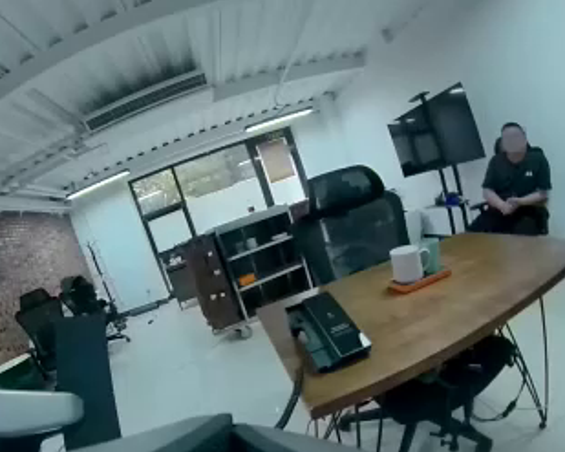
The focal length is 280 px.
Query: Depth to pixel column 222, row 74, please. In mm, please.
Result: approximately 3074 millimeters
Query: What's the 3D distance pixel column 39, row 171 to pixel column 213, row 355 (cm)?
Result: approximately 300.3 centimeters
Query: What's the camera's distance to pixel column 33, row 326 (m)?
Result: approximately 1.819 meters
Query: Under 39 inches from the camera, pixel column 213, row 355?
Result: no
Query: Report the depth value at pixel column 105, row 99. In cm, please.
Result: approximately 247.4 centimeters
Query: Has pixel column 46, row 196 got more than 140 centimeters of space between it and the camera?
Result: yes
